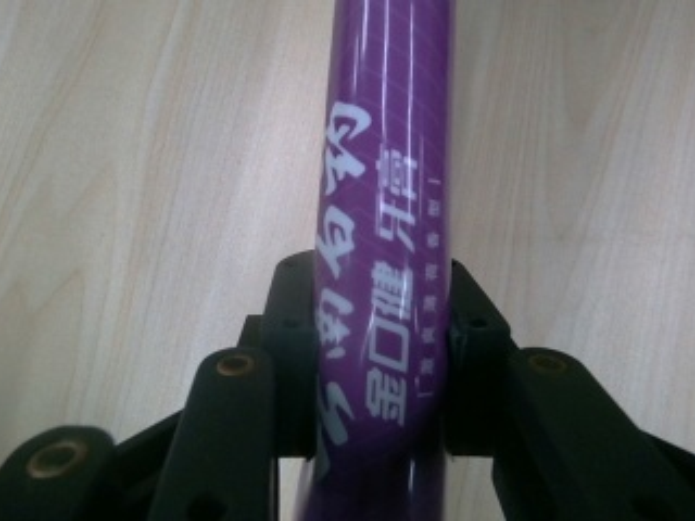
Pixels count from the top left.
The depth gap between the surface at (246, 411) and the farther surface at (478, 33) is 121 mm.
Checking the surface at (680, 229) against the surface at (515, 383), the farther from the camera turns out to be the surface at (680, 229).
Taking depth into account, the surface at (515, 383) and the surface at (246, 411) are 40 mm apart.
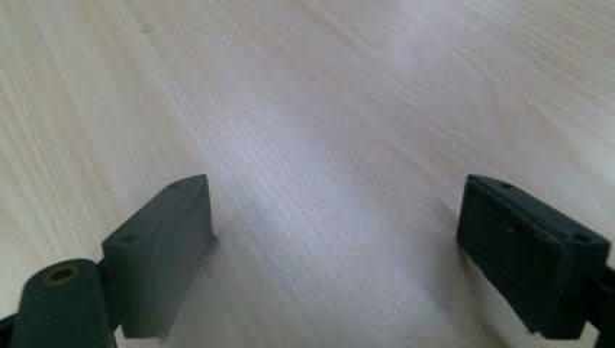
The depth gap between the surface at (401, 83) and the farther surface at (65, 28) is 20 mm.
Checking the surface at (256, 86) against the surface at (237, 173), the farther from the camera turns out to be the surface at (256, 86).
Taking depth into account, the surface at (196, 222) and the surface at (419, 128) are 89 mm apart.
